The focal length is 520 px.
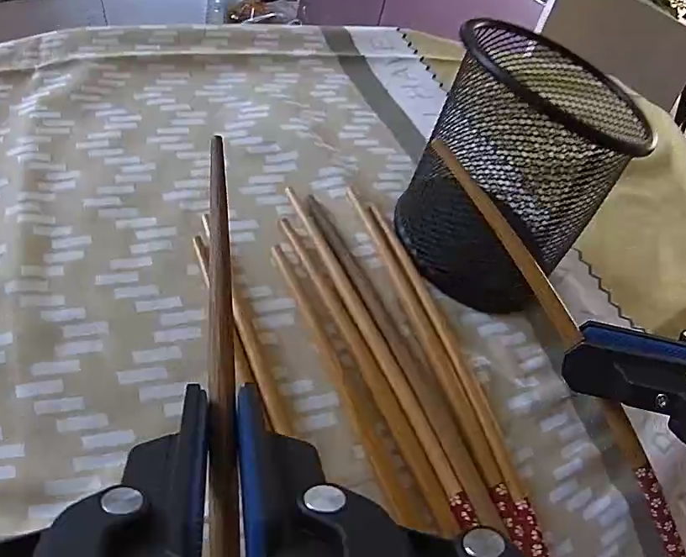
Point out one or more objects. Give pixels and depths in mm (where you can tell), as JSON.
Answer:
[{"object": "cup", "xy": [515, 168], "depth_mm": 179}, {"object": "dark brown chopstick", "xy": [221, 312]}, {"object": "patterned tablecloth", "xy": [13, 245], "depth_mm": 170}]

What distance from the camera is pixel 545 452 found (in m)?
0.187

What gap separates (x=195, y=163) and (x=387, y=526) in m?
0.195

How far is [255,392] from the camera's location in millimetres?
116

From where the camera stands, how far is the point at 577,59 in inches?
8.31

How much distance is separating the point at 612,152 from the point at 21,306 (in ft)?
0.705

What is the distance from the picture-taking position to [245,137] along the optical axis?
0.251 m

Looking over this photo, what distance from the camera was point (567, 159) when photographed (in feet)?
0.543

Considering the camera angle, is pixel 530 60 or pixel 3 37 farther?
pixel 3 37

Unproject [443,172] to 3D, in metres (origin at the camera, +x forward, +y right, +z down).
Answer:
(0.204, 0.042, -0.042)

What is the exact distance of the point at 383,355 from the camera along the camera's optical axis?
0.186 metres

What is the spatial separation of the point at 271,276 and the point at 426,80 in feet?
0.727

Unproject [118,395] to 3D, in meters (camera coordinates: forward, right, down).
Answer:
(0.150, -0.070, 0.038)

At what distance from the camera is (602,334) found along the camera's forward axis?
17.0cm

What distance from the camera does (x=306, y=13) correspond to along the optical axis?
1.342 m

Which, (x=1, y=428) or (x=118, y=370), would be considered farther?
(x=118, y=370)

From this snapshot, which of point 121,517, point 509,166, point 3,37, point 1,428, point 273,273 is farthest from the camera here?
point 3,37

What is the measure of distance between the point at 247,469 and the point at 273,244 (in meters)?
0.131
